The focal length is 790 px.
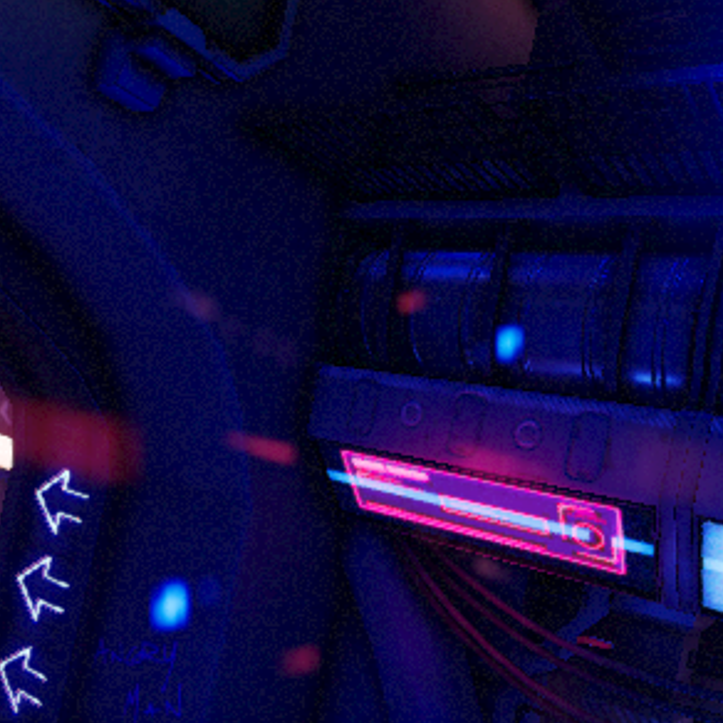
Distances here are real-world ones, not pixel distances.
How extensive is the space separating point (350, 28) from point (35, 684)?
10.5 m

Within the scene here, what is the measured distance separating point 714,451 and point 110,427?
794 centimetres

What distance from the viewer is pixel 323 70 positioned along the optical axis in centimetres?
1047

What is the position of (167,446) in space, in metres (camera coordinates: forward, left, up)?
(10.88, 2.68, -1.24)

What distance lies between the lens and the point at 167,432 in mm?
10801

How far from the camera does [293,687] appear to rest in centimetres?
1112

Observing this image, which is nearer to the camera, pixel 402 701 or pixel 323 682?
pixel 402 701

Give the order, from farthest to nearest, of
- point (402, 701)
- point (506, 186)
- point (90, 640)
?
point (90, 640), point (402, 701), point (506, 186)

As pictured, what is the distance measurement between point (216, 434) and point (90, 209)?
3.14 metres

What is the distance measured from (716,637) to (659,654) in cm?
438

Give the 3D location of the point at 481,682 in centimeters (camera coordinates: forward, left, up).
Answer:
(1239, -196, -528)

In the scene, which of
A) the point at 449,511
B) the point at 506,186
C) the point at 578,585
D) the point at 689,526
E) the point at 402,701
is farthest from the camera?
the point at 578,585

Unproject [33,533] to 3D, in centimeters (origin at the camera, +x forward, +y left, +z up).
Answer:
(1253, 529, -283)

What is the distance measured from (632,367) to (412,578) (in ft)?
13.7

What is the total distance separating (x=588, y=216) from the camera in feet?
29.0

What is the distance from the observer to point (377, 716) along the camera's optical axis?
11082mm

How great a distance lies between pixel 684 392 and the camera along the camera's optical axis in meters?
8.52

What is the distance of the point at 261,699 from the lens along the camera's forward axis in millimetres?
10567

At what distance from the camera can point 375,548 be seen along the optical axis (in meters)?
11.5

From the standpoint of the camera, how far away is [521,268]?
9619 millimetres

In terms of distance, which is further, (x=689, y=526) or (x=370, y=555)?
(x=370, y=555)

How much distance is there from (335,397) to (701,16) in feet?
61.7
